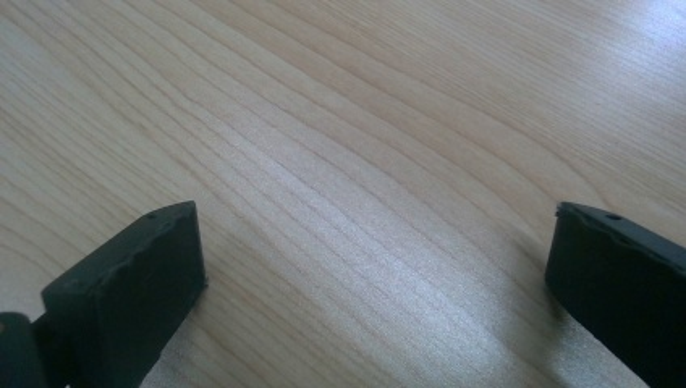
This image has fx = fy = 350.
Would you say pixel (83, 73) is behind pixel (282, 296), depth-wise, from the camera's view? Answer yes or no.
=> yes
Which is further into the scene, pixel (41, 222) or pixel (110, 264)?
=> pixel (41, 222)
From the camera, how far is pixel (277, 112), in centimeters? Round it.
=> 12 centimetres
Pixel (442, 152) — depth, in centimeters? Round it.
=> 11 centimetres
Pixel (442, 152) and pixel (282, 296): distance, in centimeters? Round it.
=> 7 centimetres
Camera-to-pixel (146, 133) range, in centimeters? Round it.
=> 12 centimetres
